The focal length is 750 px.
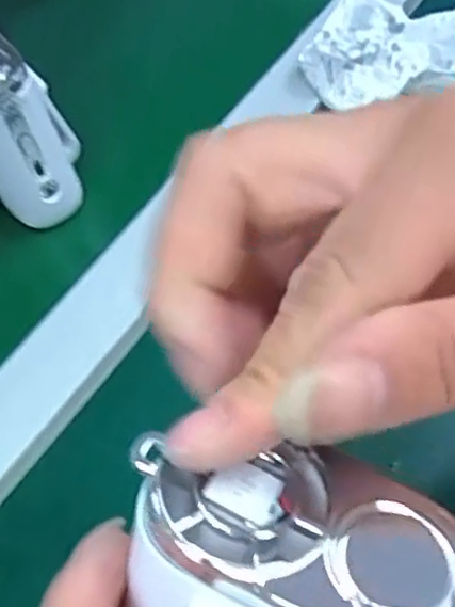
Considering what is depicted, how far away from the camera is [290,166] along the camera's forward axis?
157 millimetres

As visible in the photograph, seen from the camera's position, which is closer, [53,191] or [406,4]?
[53,191]

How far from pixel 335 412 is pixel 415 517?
0.117ft

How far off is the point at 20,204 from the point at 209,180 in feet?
0.890

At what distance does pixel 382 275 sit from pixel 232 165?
38 mm

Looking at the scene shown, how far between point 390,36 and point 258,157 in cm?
29.3

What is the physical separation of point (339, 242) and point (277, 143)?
0.029 meters

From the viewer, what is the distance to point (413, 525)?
142 mm

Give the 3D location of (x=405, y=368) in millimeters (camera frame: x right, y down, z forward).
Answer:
(31, 11, 128)

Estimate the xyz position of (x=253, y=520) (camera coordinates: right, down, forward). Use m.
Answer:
(0.005, 0.040, 0.133)

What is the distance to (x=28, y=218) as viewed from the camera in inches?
16.18

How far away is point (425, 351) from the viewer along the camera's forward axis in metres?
0.129

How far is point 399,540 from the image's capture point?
0.139m

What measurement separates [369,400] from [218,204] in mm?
51

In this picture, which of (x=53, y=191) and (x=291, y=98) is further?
(x=291, y=98)

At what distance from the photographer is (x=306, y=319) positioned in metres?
0.136

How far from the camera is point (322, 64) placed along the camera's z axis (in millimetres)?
425

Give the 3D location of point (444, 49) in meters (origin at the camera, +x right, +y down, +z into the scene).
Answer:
(0.117, -0.131, 0.419)

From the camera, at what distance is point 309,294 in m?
0.138

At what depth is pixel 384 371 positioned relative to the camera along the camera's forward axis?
0.419 ft
